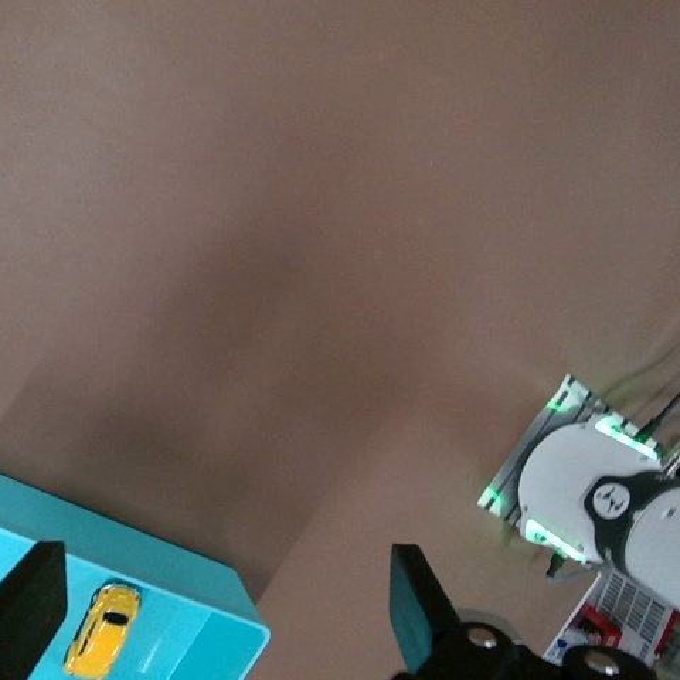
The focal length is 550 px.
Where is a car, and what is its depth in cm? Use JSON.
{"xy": [102, 629], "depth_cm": 53.4}
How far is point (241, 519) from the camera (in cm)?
59.0
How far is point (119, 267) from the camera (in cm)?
49.7
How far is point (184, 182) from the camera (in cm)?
49.6
